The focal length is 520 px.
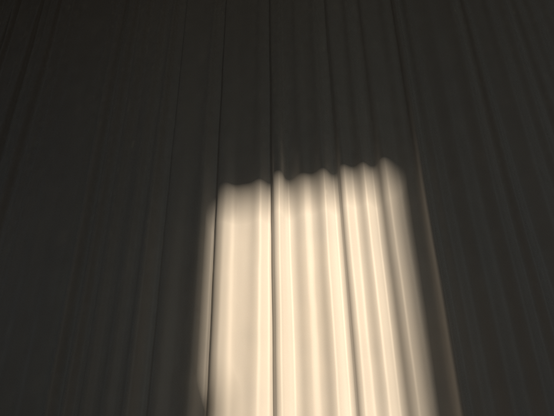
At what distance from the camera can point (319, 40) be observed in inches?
238

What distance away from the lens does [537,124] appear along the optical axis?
186 inches

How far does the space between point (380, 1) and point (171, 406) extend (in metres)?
4.82

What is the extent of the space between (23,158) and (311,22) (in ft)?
12.3

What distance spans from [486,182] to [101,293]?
3.70 m

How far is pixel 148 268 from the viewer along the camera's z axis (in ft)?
16.4

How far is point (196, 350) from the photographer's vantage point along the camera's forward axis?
14.5ft

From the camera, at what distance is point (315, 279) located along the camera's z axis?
14.8 ft

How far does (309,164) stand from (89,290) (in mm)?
2494

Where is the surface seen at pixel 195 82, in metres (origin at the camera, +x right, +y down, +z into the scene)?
(-0.94, -1.43, 6.23)

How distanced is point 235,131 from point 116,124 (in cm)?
152

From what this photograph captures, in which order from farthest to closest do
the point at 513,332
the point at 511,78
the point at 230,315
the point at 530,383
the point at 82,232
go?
the point at 82,232
the point at 511,78
the point at 230,315
the point at 513,332
the point at 530,383

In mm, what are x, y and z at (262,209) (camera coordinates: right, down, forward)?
(-141, 18, 5029)

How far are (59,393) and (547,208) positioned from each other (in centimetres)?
455

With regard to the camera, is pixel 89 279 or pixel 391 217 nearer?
pixel 391 217

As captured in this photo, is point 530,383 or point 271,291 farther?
point 271,291

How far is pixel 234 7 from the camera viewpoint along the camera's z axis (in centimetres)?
668

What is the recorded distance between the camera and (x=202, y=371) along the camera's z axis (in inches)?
172

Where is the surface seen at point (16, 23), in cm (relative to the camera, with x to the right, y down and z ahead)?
(-371, -260, 785)

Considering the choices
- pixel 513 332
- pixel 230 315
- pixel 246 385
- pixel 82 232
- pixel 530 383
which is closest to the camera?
pixel 530 383

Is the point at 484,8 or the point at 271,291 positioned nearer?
the point at 271,291

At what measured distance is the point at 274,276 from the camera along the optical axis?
179 inches

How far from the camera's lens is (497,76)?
16.9 ft
